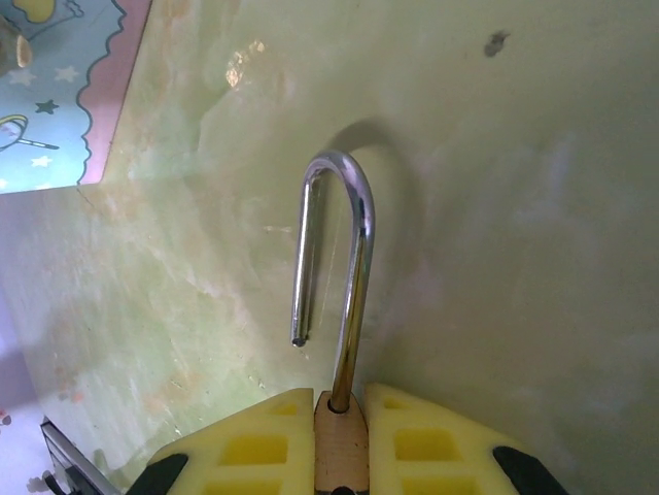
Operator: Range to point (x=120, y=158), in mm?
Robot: 161
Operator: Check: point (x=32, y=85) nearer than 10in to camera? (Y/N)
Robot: Y
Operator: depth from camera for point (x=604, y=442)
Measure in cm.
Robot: 6.0
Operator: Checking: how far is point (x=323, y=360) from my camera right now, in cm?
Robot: 10.2
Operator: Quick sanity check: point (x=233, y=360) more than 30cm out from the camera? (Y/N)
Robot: N
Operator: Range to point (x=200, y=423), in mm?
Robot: 170
